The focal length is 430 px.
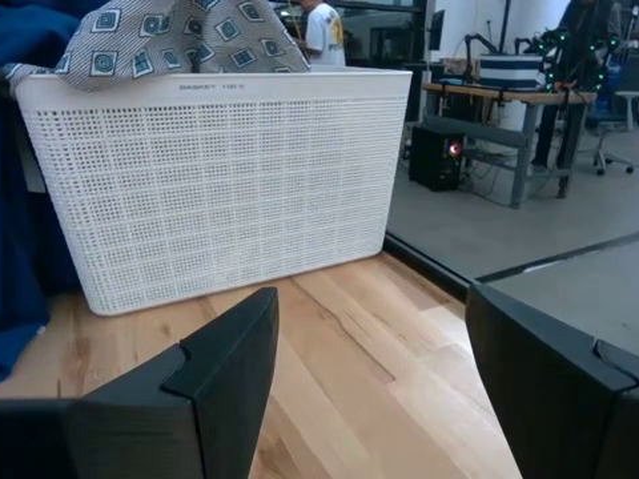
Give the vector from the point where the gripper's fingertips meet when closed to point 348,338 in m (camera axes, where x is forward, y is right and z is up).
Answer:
(0.284, 0.010, -0.072)

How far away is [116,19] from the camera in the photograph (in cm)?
31.4

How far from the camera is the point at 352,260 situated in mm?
529

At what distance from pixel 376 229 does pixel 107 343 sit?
1.003ft

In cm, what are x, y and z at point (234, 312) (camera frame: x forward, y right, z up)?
(8.9, -1.7, -1.5)

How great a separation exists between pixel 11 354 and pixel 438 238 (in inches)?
101.28

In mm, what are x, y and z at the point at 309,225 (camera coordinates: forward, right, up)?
(475, -10, 15)

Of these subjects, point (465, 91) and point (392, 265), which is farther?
point (465, 91)

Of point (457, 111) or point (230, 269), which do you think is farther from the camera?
point (457, 111)

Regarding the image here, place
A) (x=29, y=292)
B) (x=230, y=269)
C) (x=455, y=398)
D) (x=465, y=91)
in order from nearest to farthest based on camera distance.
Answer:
(x=455, y=398), (x=29, y=292), (x=230, y=269), (x=465, y=91)

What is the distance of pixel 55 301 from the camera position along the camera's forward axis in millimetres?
454

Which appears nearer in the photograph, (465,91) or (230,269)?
(230,269)

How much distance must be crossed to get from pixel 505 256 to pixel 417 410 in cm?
240.9

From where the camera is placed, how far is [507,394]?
8.4 cm

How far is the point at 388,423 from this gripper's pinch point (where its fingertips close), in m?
0.228

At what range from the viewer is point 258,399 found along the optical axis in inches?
3.48

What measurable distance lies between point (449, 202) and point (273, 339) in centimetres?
340.0

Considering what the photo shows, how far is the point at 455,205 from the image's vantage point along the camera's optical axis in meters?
3.293

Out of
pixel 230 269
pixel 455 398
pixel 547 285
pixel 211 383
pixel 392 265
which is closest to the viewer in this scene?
pixel 211 383

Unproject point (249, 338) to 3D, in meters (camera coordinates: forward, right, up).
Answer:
(0.081, -0.013, -0.018)

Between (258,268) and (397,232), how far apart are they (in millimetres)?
2420

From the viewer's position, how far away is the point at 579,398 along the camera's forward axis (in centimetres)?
6.2

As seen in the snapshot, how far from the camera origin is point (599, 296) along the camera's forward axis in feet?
6.803

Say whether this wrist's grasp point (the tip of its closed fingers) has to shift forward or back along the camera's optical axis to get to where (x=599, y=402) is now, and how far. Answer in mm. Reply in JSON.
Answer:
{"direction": "back", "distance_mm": 50}

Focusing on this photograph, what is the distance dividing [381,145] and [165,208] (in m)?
0.227

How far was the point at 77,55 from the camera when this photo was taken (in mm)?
305

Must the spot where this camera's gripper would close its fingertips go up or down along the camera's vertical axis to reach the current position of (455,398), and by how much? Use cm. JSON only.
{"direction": "down", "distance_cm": 10.3}
